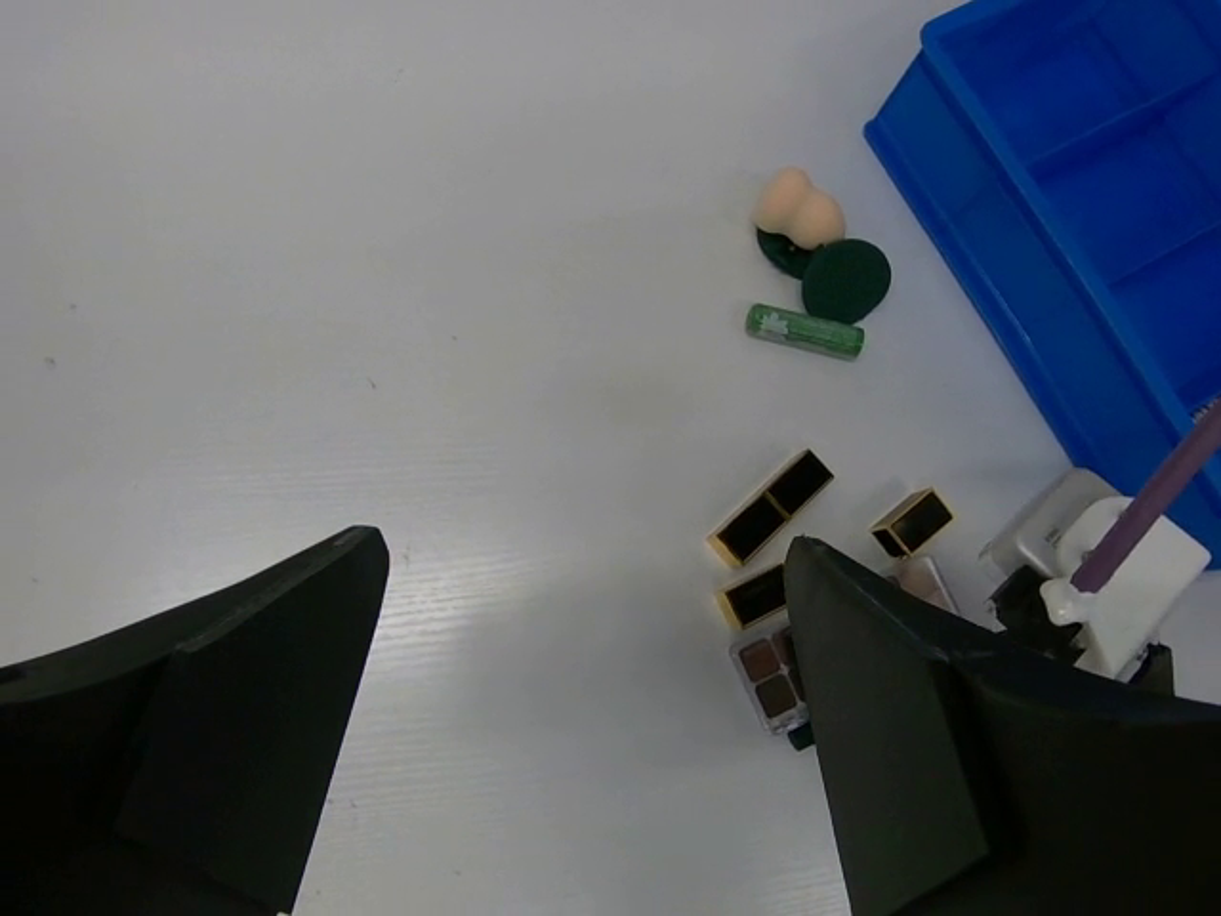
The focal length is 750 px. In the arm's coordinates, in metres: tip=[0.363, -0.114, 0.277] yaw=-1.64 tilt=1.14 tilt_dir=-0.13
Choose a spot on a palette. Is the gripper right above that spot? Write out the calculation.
Palette: pixel (765, 663)
Going straight down, the gripper lands at: (534, 615)
Gap right in the image ≈ 0.126 m
Gap up in the image ≈ -0.023 m
Image right, in the arm's axes = (cos(yaw), sin(yaw)) = (cos(-1.64), sin(-1.64)) = (-0.069, -0.998)
Image up, in the arm's axes = (-sin(yaw), cos(yaw)) = (0.998, -0.069)
Move = gap right × image right + gap up × image up = 0.126 × (-0.069, -0.998) + (-0.023) × (0.998, -0.069) = (-0.032, -0.124) m
Target = tip + move = (0.363, -0.114) + (-0.032, -0.124) = (0.331, -0.238) m
Length of the move = √((-0.032)² + (-0.124)²) = 0.128 m
Lined up (within 0.02 m)? 0.128 ≥ 0.02, so no
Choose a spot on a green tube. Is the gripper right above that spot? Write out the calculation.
Green tube: pixel (777, 325)
Going straight down, the gripper lands at: (534, 615)
Gap right in the image ≈ 0.133 m
Gap up in the image ≈ 0.167 m
Image right, in the arm's axes = (cos(yaw), sin(yaw)) = (cos(-1.64), sin(-1.64)) = (-0.069, -0.998)
Image up, in the arm's axes = (-sin(yaw), cos(yaw)) = (0.998, -0.069)
Move = gap right × image right + gap up × image up = 0.133 × (-0.069, -0.998) + 0.167 × (0.998, -0.069) = (0.157, -0.144) m
Target = tip + move = (0.363, -0.114) + (0.157, -0.144) = (0.520, -0.258) m
Length of the move = √(0.157² + (-0.144)²) = 0.213 m
Lined up (within 0.02 m)? 0.213 ≥ 0.02, so no
